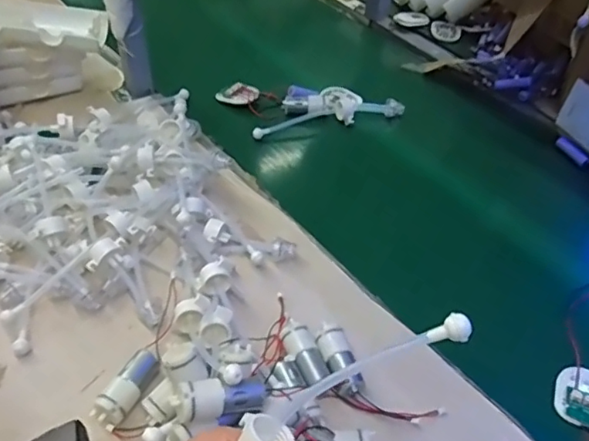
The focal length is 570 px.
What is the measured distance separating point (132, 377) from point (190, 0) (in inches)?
62.67

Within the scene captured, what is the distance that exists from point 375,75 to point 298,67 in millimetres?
900

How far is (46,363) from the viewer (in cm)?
48.4

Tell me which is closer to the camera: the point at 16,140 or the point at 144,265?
the point at 144,265

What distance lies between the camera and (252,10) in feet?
6.05

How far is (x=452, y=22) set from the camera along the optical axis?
950mm

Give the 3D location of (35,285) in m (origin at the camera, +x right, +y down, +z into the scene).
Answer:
(-0.238, 0.060, 0.523)

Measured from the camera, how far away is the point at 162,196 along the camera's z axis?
0.58 metres

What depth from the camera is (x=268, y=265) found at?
568 millimetres

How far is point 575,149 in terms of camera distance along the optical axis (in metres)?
0.73

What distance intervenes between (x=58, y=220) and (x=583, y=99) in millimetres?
634

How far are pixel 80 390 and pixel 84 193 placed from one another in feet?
0.65

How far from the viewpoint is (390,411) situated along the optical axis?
46.1 cm

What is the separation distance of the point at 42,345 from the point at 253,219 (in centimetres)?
24.2

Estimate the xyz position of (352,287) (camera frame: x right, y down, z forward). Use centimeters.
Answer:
(5.6, 6.5, 54.7)

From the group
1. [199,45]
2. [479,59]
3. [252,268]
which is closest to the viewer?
[252,268]

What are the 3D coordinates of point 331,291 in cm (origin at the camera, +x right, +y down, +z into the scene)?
(3.6, 6.8, 54.7)

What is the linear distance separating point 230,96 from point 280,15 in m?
1.18

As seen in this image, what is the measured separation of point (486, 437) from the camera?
0.45 metres

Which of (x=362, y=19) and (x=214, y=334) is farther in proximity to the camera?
(x=362, y=19)

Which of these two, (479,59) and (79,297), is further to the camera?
(479,59)

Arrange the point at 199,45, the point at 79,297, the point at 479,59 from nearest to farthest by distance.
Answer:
the point at 79,297
the point at 479,59
the point at 199,45

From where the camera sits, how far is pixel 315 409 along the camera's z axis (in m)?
0.44
